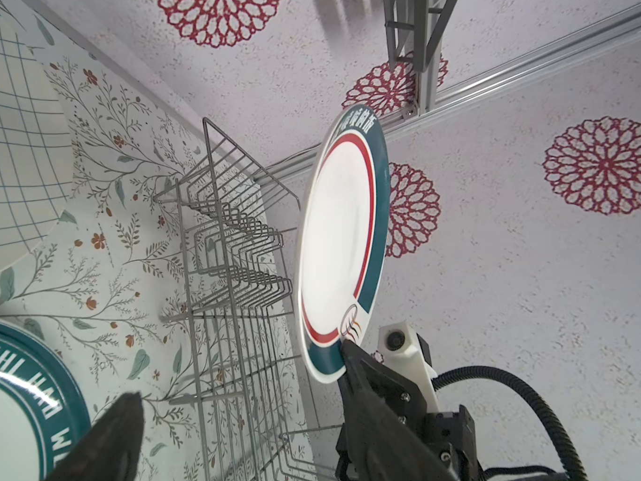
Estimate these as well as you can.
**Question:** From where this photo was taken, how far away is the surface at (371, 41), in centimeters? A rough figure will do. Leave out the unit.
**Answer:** 55

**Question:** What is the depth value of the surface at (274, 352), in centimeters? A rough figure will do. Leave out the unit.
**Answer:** 58

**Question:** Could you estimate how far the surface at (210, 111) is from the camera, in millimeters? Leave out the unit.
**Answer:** 563

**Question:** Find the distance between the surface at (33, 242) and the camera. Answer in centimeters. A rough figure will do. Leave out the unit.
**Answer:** 21

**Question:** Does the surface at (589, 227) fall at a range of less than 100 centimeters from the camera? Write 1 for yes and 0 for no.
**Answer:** 1

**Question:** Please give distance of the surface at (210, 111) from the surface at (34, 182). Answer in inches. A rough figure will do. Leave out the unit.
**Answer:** 15

